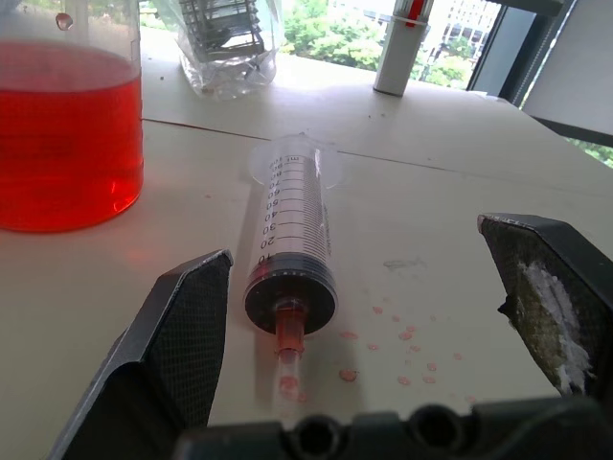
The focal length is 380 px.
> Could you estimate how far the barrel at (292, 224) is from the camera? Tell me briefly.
Seen from the camera, the barrel at (292, 224) lies at a depth of 16.9 centimetres.
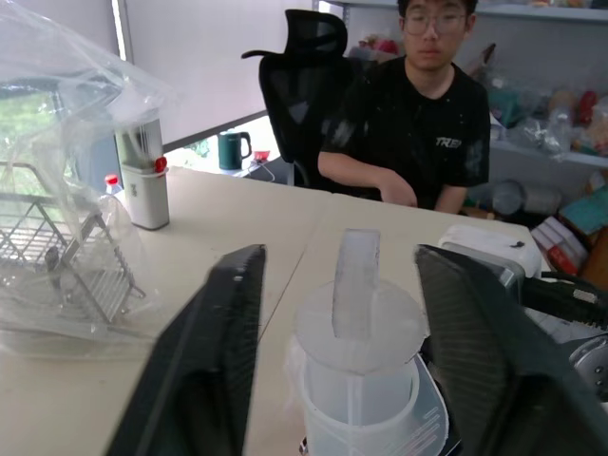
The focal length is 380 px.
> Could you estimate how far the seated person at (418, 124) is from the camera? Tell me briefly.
Seen from the camera, the seated person at (418, 124) lies at a depth of 94.6 centimetres.
